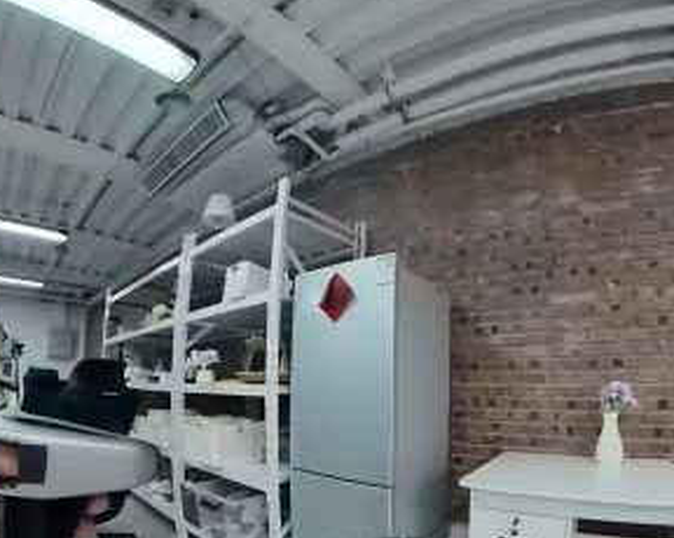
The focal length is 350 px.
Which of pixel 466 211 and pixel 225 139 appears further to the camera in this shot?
pixel 225 139

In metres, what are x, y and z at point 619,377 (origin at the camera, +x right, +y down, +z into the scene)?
(1.142, 0.390, 1.113)

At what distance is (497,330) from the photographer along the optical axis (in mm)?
1521

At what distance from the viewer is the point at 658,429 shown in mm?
939

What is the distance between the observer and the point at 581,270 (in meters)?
1.352

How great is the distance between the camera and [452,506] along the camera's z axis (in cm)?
137.7

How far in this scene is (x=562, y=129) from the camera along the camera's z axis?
63.02 inches

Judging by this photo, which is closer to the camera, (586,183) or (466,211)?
(586,183)

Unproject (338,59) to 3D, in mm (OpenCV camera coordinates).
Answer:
(-28, -1290, 2164)

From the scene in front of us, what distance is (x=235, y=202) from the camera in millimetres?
3105

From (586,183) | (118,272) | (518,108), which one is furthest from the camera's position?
(118,272)

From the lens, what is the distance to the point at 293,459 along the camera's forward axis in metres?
1.328

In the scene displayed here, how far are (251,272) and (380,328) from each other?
0.989m

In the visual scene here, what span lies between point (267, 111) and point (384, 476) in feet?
7.657

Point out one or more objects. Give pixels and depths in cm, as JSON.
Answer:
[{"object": "desk", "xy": [661, 480], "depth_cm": 67.1}]

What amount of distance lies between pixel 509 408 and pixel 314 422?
869 mm

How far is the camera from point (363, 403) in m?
1.191

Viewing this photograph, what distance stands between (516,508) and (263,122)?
2523mm
